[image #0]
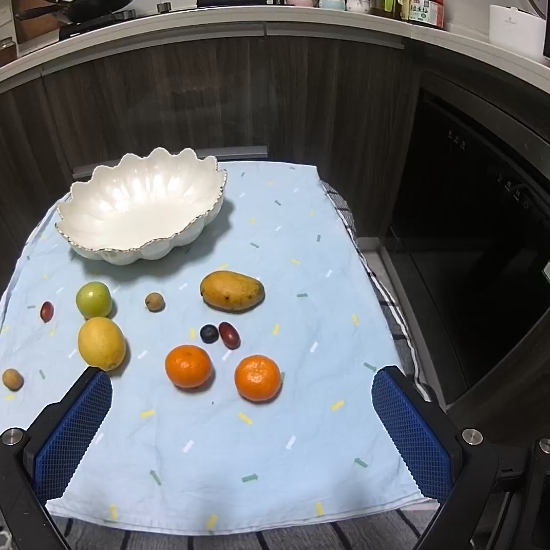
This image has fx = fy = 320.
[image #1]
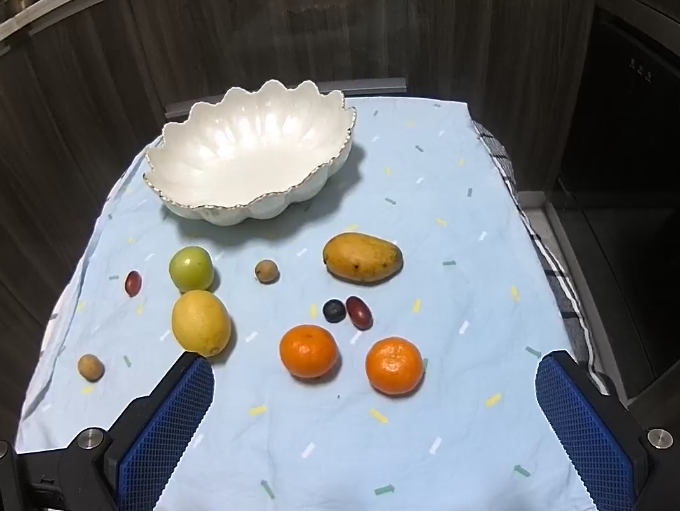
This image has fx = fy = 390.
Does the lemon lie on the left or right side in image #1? left
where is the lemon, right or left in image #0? left
